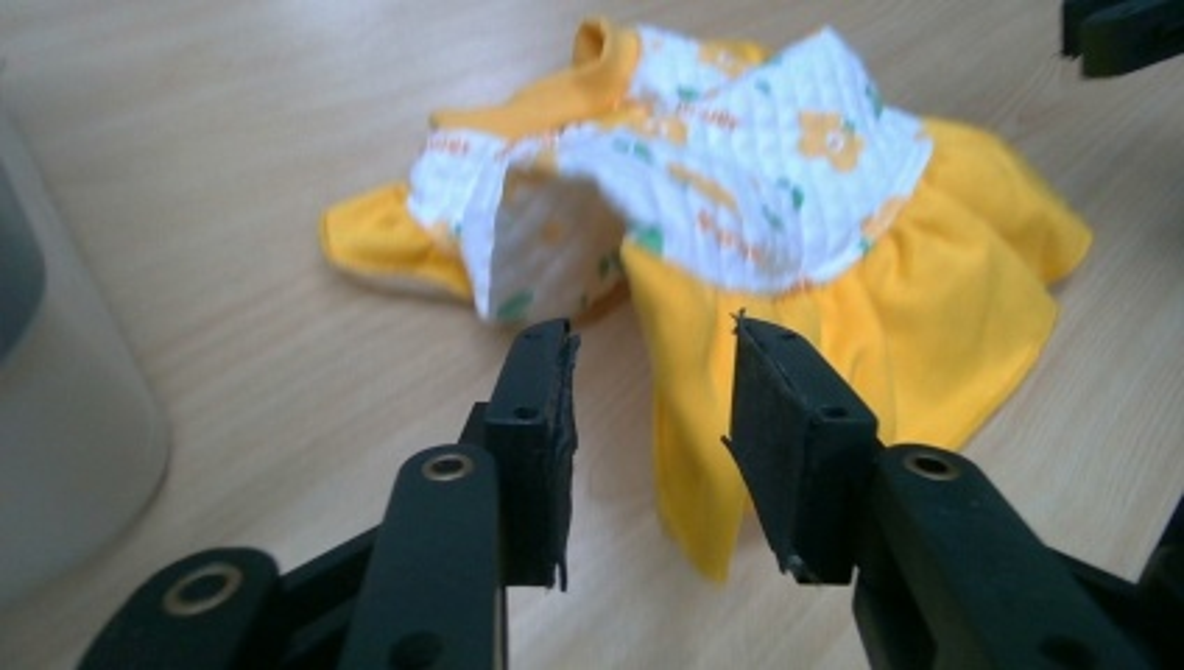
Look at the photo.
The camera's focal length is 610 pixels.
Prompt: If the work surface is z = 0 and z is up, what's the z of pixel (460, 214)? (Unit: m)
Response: About 0.015 m.

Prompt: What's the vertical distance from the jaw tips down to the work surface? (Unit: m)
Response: About 0.083 m.

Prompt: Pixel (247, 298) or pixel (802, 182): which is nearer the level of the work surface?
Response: Pixel (247, 298).

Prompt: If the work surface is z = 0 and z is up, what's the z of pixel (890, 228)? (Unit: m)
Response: About 0.028 m.

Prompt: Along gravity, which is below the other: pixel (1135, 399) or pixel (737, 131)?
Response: Pixel (1135, 399).

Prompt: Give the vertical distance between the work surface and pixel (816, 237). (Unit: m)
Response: About 0.028 m.

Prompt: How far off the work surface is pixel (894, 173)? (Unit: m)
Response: About 0.034 m.

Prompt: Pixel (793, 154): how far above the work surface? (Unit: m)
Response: About 0.036 m.

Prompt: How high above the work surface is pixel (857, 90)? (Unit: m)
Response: About 0.042 m.

